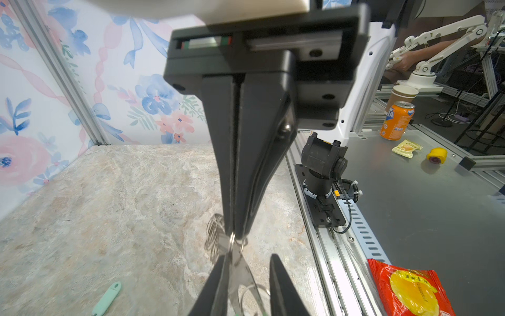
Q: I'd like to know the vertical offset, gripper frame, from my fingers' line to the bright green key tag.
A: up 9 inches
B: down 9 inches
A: B: down 9 inches
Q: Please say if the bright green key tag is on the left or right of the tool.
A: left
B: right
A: A: left
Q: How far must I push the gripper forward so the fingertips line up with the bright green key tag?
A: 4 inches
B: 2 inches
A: A: 4 inches
